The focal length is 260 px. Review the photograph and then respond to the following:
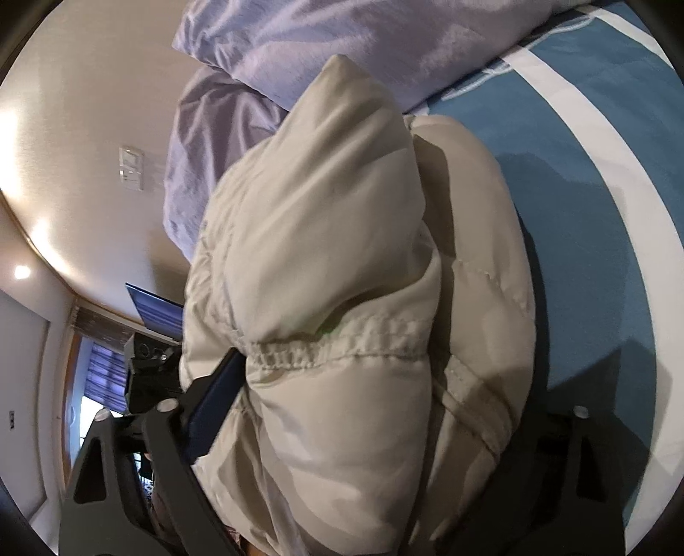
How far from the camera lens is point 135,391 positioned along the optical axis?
0.588ft

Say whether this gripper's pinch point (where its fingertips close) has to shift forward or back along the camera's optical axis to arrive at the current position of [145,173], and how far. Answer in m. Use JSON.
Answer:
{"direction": "forward", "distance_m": 0.434}

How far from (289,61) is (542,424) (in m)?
0.361

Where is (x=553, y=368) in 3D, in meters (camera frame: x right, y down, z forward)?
(0.088, 0.037, 0.078)

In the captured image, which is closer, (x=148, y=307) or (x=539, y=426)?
(x=539, y=426)

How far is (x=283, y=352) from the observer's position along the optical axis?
7.0 cm

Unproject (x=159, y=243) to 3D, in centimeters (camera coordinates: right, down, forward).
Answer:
(-76.2, -14.3, 90.6)

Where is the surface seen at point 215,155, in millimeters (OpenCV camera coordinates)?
(-215, -209, 378)

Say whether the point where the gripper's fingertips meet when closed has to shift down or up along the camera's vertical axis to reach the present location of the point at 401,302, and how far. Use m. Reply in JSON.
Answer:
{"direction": "up", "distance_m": 0.031}

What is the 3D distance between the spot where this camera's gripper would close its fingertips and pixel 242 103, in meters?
0.410

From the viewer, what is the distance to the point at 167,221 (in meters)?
0.577

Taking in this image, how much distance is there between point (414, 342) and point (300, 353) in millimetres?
30

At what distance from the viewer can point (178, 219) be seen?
53.1cm

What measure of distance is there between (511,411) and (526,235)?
0.091 meters

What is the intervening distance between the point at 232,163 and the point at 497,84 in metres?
0.400

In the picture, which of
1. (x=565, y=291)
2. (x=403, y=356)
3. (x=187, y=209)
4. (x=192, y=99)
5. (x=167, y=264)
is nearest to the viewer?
(x=403, y=356)

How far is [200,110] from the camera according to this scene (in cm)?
33.1

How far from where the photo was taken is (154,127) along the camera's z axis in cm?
42.9

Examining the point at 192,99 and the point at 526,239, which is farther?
the point at 192,99

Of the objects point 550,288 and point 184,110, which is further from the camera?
point 184,110

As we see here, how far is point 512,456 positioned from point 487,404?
52 millimetres

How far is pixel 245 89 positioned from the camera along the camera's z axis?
12.85 inches

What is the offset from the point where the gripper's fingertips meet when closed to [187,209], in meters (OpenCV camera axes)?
(-0.334, -0.185, 0.358)

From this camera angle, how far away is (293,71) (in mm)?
224

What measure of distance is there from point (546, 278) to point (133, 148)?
834mm

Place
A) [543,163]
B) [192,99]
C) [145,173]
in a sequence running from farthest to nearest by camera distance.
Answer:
[145,173], [192,99], [543,163]

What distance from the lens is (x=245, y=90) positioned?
0.327 meters
